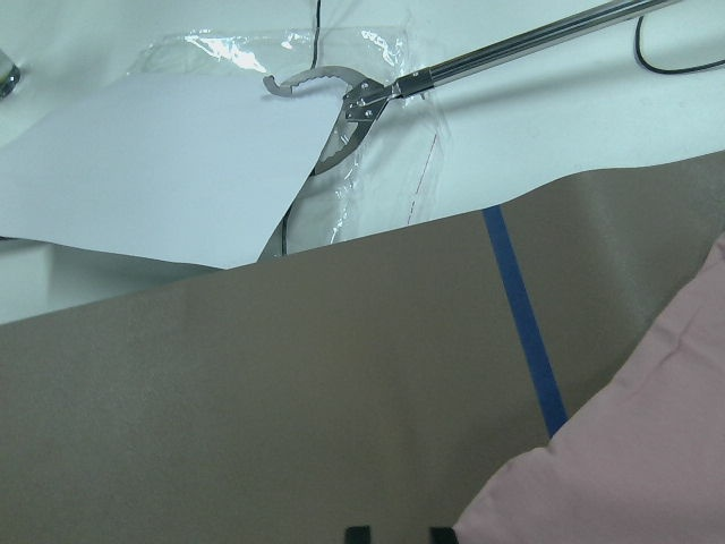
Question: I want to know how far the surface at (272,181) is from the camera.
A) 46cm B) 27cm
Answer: A

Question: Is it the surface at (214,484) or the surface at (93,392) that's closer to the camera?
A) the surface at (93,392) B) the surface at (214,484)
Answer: B

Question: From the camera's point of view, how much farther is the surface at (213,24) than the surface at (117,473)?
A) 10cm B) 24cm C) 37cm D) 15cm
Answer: C

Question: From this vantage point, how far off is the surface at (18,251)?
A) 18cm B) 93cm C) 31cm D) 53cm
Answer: D

